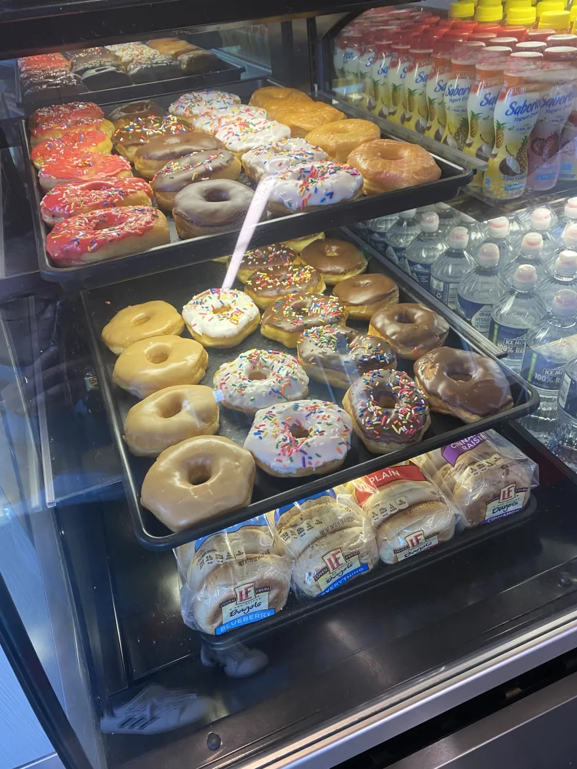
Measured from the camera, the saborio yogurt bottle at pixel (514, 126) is 36.6 inches away.
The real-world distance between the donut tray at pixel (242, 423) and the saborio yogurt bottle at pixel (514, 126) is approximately 15.9 inches.
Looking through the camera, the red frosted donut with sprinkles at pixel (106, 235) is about 31.3 inches away.
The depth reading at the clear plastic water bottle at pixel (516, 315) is 42.4 inches.
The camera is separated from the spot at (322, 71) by 43.0 inches.
